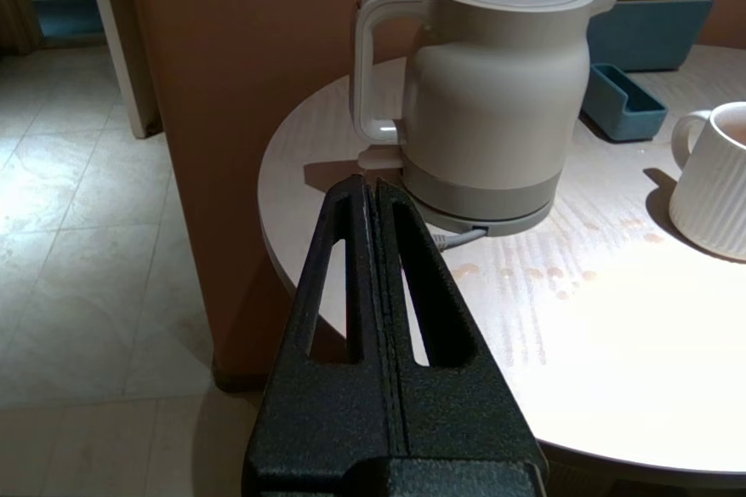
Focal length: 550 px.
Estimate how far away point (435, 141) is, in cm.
43.1
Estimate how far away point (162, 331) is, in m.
1.268
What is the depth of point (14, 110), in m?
2.028
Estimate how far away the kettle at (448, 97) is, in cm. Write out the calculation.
Actual size ~ 17.6 cm
Endpoints: (351, 81), (576, 118)
Size in pixels = sqrt((576 - 351)**2 + (118 - 81)**2) = 228 px
Depth = focal length * actual size / size in pixels = 550 * 17.6 / 228 = 42.5 cm
